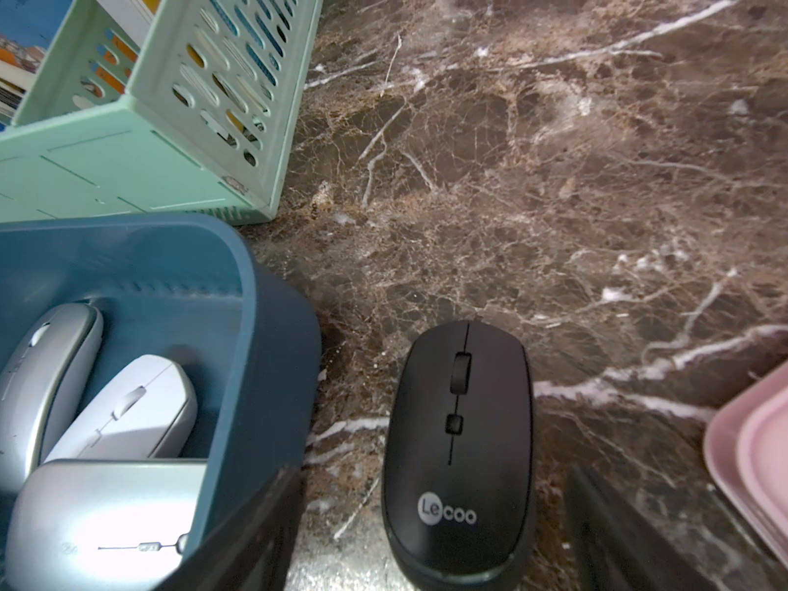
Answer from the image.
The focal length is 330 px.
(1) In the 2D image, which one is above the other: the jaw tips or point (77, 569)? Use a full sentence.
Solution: The jaw tips appear above point (77, 569) in the 2D image.
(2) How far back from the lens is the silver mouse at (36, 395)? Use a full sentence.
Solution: The depth at the silver mouse at (36, 395) is 193 mm.
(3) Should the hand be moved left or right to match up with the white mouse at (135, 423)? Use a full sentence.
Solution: In the photo, the white mouse at (135, 423) is found to the left of the gripper.
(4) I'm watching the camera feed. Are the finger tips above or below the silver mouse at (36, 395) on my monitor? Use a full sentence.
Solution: In the camera image, the finger tips are below the silver mouse at (36, 395).
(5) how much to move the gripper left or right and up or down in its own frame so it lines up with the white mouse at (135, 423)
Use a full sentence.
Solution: The in-plane displacement from the gripper axis to the white mouse at (135, 423) amounts to 149 mm left and 40 mm down.
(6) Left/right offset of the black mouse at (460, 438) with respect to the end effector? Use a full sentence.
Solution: I need to move sideways to line up with the black mouse at (460, 438), and the move is 11 mm right.
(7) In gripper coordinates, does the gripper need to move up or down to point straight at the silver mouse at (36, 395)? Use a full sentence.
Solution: In the gripper frame, the vertical direction toward the silver mouse at (36, 395) is down.
